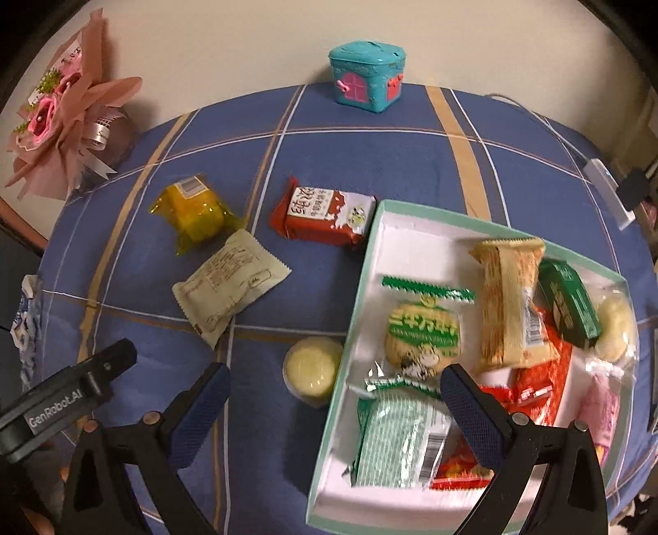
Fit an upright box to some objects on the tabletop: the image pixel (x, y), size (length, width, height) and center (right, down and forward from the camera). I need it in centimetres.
yellow snack packet: [514, 335], [9.1, 5.8, 4.4], [12.9, 2.2, 14.2] cm
pale yellow round pastry: [311, 365], [3.8, 2.9, 3.4], [-0.9, 6.1, 14.7] cm
red and white snack packet: [330, 216], [7.3, 4.6, 2.3], [-0.4, -3.8, 19.8] cm
beige snack packet: [242, 270], [8.5, 6.2, 1.7], [-8.3, 1.1, 18.9] cm

